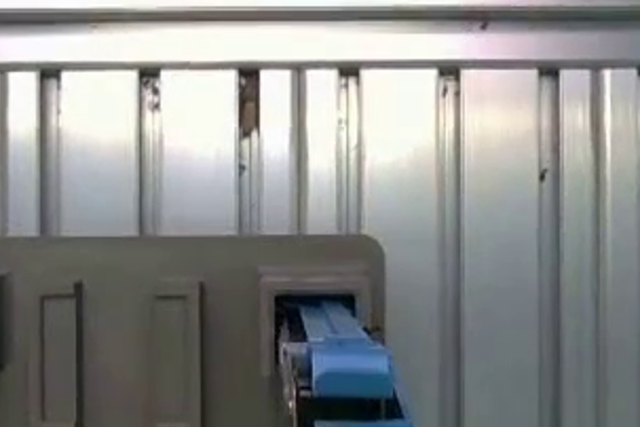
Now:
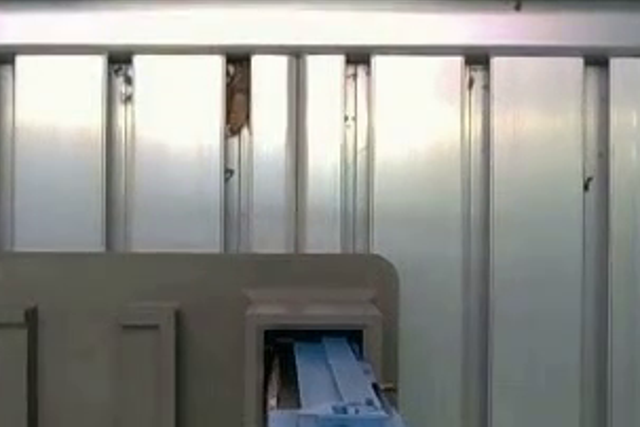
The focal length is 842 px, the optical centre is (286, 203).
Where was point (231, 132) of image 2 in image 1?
[243, 134]
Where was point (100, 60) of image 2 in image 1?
[132, 74]
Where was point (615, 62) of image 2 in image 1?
[564, 73]
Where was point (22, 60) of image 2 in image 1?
[66, 75]
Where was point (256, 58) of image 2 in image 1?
[264, 72]
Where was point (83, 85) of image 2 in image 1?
[118, 95]
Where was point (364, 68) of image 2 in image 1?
[354, 79]
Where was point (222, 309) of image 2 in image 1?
[238, 282]
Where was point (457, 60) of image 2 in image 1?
[433, 72]
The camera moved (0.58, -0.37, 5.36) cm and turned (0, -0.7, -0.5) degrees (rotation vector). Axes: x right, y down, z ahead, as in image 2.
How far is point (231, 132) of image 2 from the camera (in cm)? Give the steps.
In image 1: (243, 134)
Lens distortion: small
Without the rotation = (243, 134) rotated by (0, 0.7, 0.5) degrees = (254, 134)
Disparity in x = 254 - 231 = 23 px
Pixels from centre = 254 - 286 = -32 px
Depth = (focal length × move right - pixels from centre × move ahead) / disparity = (842 × 0.58 - (-32) × 5.36) / 23 = (488.36 - (-171.52)) / 23 = 659.88 / 23 = 28.7 cm
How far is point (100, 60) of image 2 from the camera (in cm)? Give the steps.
In image 1: (132, 74)
Lens distortion: small
Without the rotation = (132, 74) rotated by (0, 0.7, 0.5) degrees = (144, 73)
Disparity in x = 144 - 100 = 44 px
Pixels from centre = 144 - 286 = -142 px
Depth = (focal length × move right - pixels from centre × move ahead) / disparity = (842 × 0.58 - (-142) × 5.36) / 44 = (488.36 - (-761.12)) / 44 = 1249.48 / 44 = 28.4 cm
